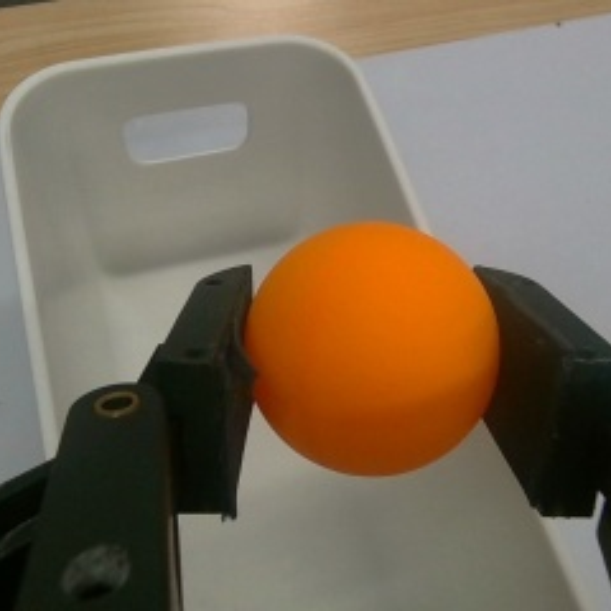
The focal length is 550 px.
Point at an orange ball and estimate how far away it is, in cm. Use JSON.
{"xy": [370, 324], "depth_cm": 8.5}
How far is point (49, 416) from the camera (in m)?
0.111
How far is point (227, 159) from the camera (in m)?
0.196
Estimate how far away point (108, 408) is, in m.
0.074
